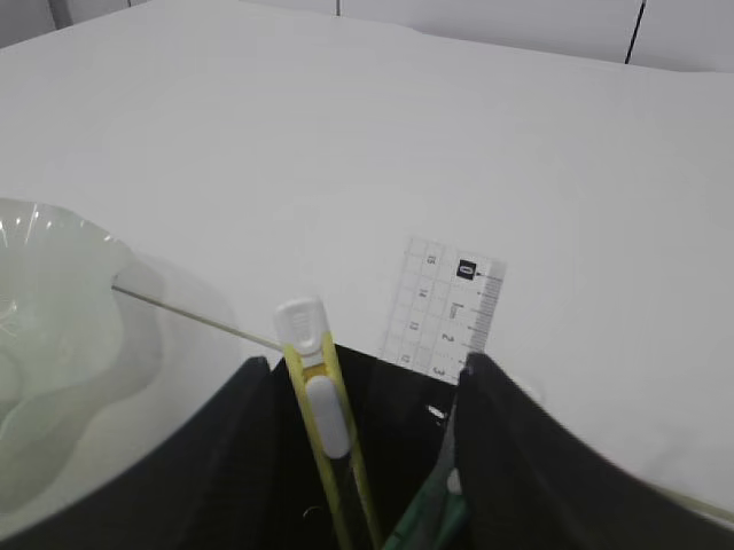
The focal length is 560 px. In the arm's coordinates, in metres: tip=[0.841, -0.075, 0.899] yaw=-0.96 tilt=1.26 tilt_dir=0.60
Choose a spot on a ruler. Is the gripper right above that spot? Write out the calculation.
Ruler: at (447, 295)
Spot straight below the gripper: (357, 533)
Error right in the image ~ 0.025 m
Error up in the image ~ 0.034 m
Image right, in the arm's axes = (cos(yaw), sin(yaw)) = (cos(-0.96), sin(-0.96)) = (0.574, -0.819)
Image up, in the arm's axes = (-sin(yaw), cos(yaw)) = (0.819, 0.574)
Move = error right * image right + error up * image up = 0.025 * (0.574, -0.819) + 0.034 * (0.819, 0.574) = (0.042, -0.001) m
Target = tip + move = (0.841, -0.075) + (0.042, -0.001) = (0.883, -0.076) m
Length of the move = sqrt(0.042**2 + (-0.001)**2) = 0.042 m
Lined up (within 0.02 m)? 0.042 >= 0.02, so no
